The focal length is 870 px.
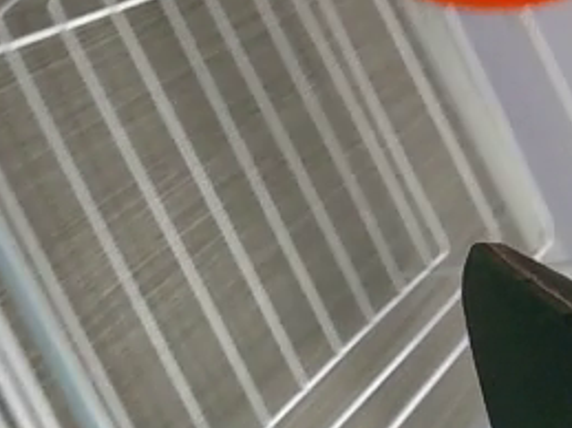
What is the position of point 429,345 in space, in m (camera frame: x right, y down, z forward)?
(0.080, 0.073, 0.500)

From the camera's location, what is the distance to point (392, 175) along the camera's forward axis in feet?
1.677

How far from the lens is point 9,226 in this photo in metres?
0.339

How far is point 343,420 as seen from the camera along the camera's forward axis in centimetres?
43.7

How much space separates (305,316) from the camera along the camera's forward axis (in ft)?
1.437

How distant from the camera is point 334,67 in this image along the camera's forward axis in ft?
1.632

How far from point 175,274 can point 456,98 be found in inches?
10.56

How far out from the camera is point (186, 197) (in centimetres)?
40.4

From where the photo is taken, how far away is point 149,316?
0.375 m

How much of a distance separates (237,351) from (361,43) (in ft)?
0.706

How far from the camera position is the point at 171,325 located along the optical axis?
382 millimetres

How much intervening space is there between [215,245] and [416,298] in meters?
0.144

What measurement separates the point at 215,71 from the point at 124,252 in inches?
4.43

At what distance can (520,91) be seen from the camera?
25.21 inches

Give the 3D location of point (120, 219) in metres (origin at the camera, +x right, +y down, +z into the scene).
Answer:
(-0.072, 0.002, 0.375)

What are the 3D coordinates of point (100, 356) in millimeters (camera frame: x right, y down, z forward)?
(-76, 58, 354)
